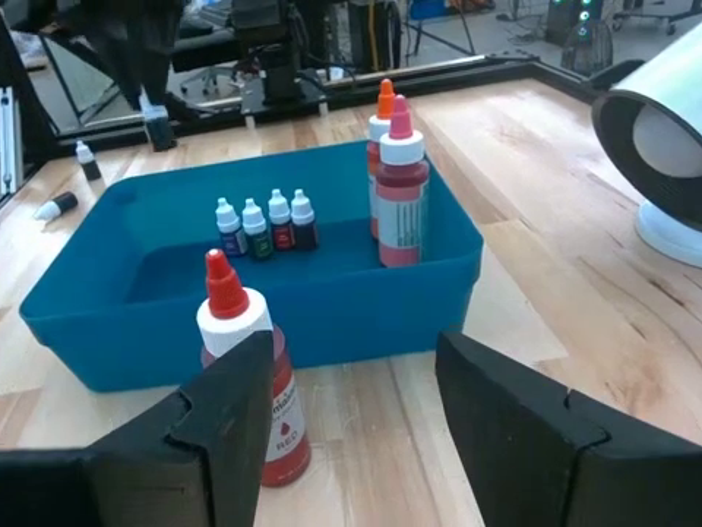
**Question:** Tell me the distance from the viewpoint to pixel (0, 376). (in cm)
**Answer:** 29.8 cm

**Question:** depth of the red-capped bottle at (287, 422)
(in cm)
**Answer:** 20.4 cm

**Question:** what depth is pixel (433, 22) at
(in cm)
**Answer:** 394.6 cm

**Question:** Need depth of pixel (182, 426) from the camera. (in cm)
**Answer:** 6.2 cm

